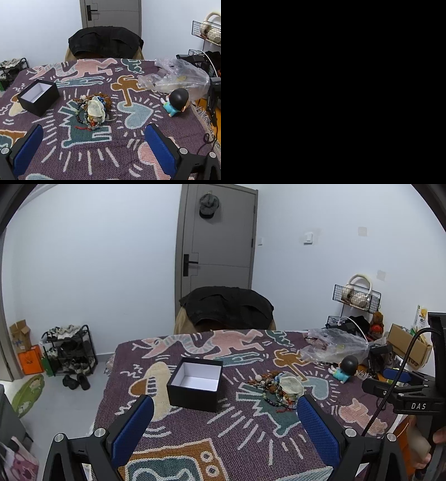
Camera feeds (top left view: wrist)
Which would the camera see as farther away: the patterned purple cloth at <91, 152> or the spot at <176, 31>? the spot at <176, 31>
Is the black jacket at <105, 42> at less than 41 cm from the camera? nope
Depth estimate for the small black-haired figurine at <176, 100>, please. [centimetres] 30.6 cm
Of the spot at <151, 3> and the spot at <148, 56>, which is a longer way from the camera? the spot at <148, 56>
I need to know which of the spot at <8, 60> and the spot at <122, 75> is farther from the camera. the spot at <8, 60>
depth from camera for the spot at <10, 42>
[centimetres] 141.6 cm
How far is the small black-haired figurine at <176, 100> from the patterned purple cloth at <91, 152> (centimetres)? 25.8 cm
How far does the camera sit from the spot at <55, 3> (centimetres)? 129.1 cm
